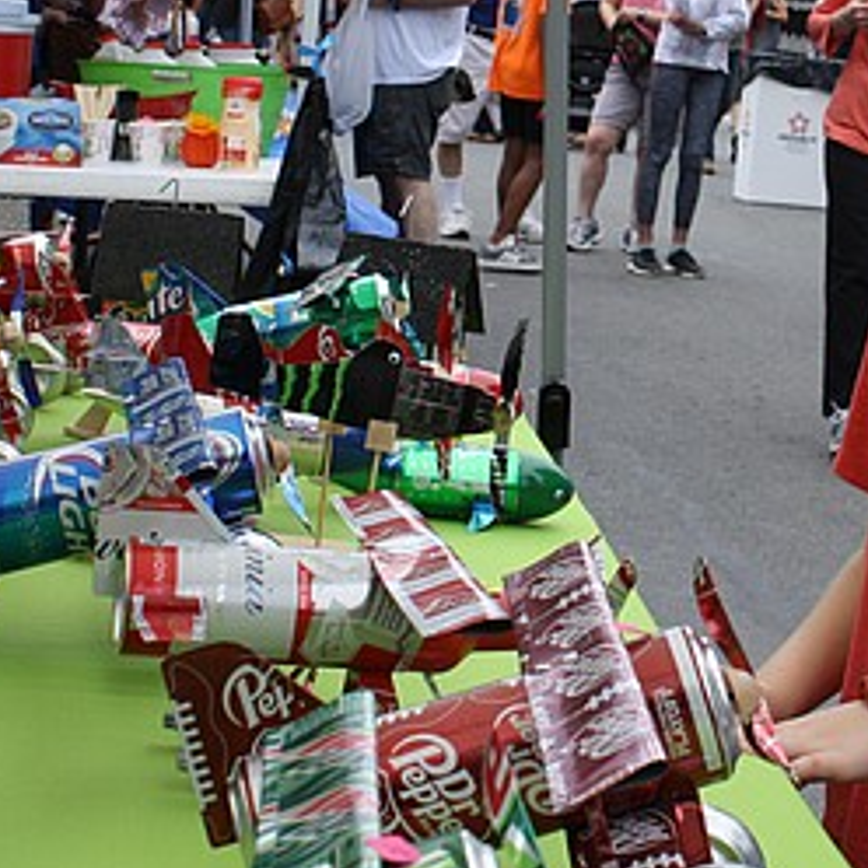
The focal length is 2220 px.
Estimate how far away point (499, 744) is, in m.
1.330
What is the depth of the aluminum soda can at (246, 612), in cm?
164.0
